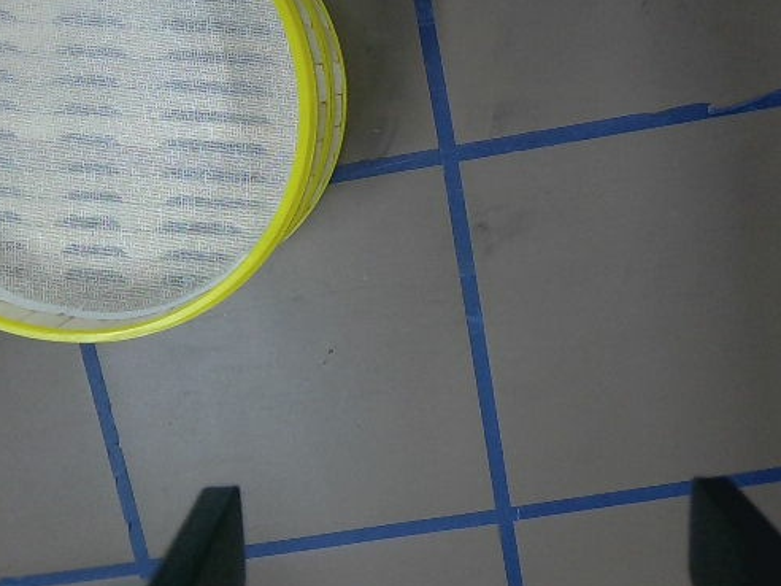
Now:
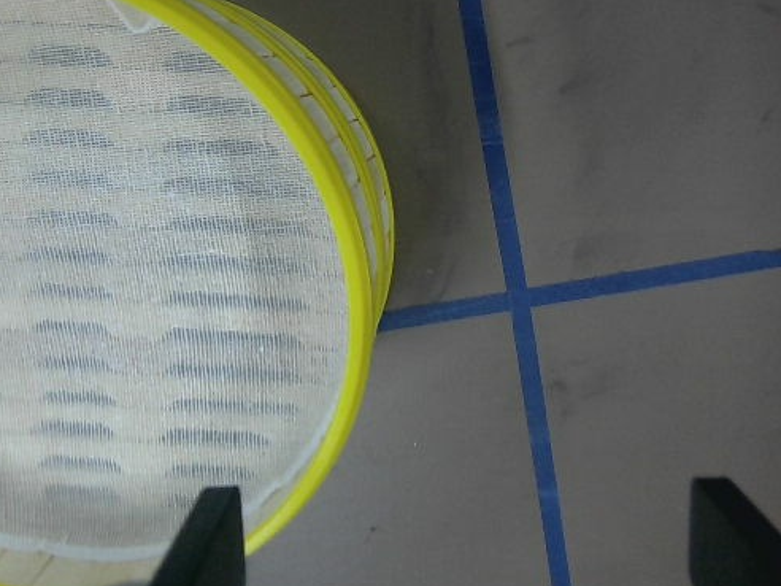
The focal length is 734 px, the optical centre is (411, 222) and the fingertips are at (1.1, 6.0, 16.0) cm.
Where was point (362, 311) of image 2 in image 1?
[310, 121]
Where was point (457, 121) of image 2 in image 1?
[398, 6]
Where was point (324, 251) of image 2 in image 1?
[284, 75]
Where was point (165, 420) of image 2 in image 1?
[161, 213]
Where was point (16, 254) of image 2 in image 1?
[46, 80]
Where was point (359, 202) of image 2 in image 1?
[312, 39]
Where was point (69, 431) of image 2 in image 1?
[85, 223]
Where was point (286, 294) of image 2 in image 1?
[254, 111]
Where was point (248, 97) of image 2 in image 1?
out of view
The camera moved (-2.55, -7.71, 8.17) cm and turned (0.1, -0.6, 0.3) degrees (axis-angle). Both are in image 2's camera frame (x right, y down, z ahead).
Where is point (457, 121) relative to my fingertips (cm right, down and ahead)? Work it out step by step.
Match in image 1: (398, 6)
Lens distortion: small
Corrected for the turn = (398, 6) rotated by (-0.1, 0.6, -0.3) degrees = (405, 7)
Disparity in y = 7 - 121 = -114 px
Pixels from centre = 7 - 222 = -215 px
Depth = (focal length * move down - pixels from centre * move ahead) / disparity = (734 * (-7.71) - (-215) * 8.17) / (-114) = (-5659.14 - (-1756.55)) / (-114) = -3902.59 / (-114) = 34.2 cm
Right of the camera = (x - centre x) * depth / focal length = (457 - 411) * 34.2 / 734 = 2.1 cm
Down from the camera = (y - centre y) * depth / focal length = (121 - 222) * 34.2 / 734 = -4.7 cm
Offset = (right, down, depth) - fingertips = (2.1, -4.7, 34.2) - (1.1, 6.0, 16.0) = (1.0, -10.7, 18.2) cm
Would the fingertips close on that exact spot? no
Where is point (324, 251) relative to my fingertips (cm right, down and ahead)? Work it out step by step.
Match in image 1: (284, 75)
Lens distortion: small
Corrected for the turn = (284, 75) rotated by (-0.1, 0.6, -0.3) degrees = (291, 77)
Disparity in y = 77 - 251 = -174 px
Pixels from centre = 77 - 222 = -145 px
Depth = (focal length * move down - pixels from centre * move ahead) / disparity = (734 * (-7.71) - (-145) * 8.17) / (-174) = (-5659.14 - (-1184.65)) / (-174) = -4474.49 / (-174) = 25.7 cm
Right of the camera = (x - centre x) * depth / focal length = (324 - 411) * 25.7 / 734 = -3.0 cm
Down from the camera = (y - centre y) * depth / focal length = (251 - 222) * 25.7 / 734 = 1.0 cm
Offset = (right, down, depth) - fingertips = (-3.0, 1.0, 25.7) - (1.1, 6.0, 16.0) = (-4.1, -5.0, 9.7) cm
Would the fingertips close on that exact spot? no
